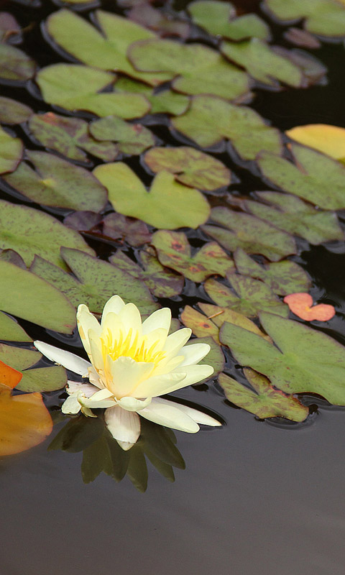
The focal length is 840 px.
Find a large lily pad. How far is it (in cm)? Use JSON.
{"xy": [93, 281], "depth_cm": 56.3}
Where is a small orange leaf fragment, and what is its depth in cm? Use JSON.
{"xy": [308, 308], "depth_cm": 58.1}
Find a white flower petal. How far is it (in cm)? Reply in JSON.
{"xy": [63, 358], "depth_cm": 50.0}
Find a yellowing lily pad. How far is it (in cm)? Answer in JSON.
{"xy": [154, 202], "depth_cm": 63.8}
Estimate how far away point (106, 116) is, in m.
0.702
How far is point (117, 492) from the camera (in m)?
0.470
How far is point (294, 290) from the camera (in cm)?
59.4
